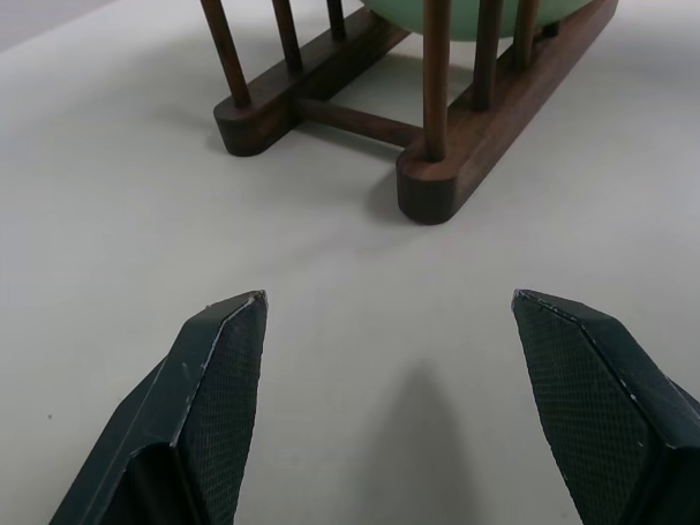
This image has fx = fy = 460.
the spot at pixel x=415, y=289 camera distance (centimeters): 14.7
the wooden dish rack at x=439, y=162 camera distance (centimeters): 15.7
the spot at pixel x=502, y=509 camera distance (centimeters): 9.9
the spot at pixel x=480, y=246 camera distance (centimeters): 15.8
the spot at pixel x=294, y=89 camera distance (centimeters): 21.6
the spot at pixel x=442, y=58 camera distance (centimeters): 13.9
